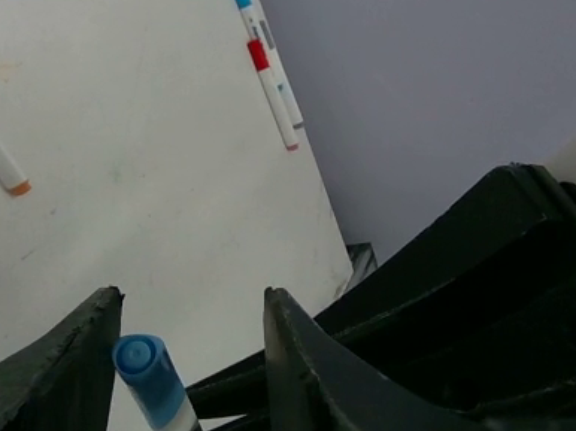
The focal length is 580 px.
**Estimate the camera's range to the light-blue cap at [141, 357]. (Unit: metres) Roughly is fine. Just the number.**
0.13

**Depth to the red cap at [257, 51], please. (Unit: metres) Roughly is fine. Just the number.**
0.59

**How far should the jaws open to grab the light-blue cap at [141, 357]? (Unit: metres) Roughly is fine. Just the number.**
0.01

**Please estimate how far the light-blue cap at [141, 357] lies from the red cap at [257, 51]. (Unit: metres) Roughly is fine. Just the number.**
0.50

